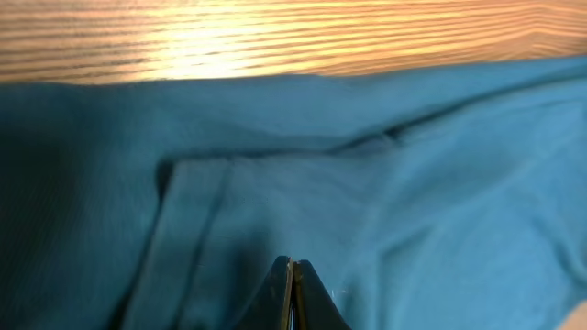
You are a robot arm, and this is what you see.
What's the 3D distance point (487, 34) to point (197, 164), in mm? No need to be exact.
246

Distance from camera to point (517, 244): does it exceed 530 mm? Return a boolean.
false

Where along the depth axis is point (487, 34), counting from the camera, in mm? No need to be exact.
236

